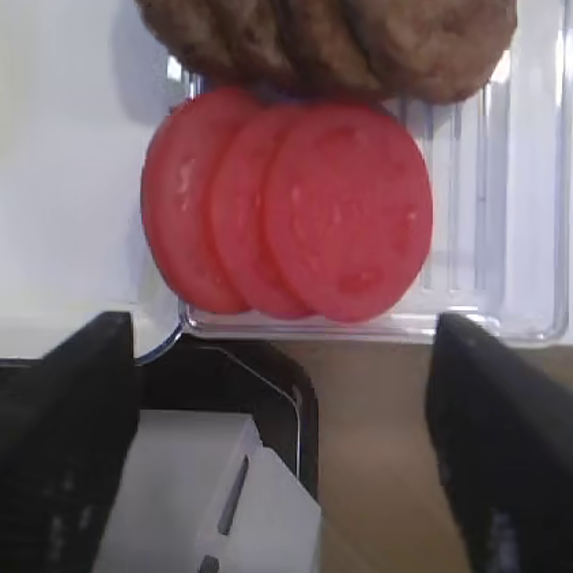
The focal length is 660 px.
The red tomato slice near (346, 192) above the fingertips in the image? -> Yes.
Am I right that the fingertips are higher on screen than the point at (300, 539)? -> Yes.
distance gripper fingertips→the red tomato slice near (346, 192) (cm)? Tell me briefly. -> Right now, the red tomato slice near (346, 192) is 12.9 centimeters from the gripper tips.
